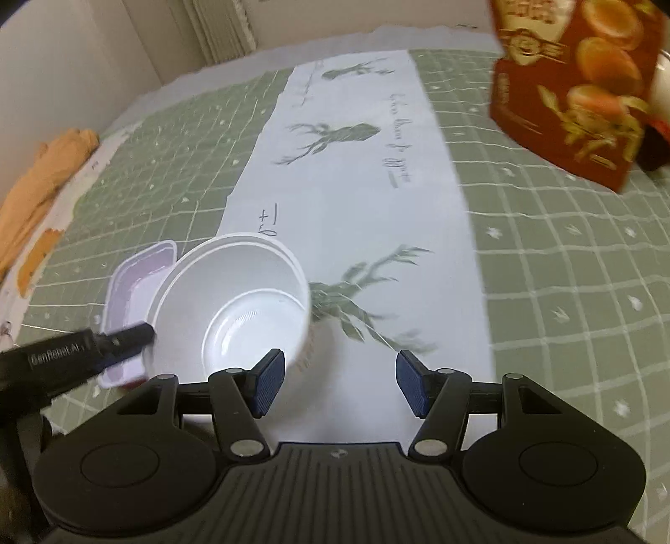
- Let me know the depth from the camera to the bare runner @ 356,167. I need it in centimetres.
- 38.4 centimetres.
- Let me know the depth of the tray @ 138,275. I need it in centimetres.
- 35.2 centimetres.
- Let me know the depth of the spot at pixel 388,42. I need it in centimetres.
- 68.9 centimetres.
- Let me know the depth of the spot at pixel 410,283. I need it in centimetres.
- 27.7 centimetres.
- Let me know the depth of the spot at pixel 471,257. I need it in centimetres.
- 27.8 centimetres.
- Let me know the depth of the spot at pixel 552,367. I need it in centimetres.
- 20.7 centimetres.
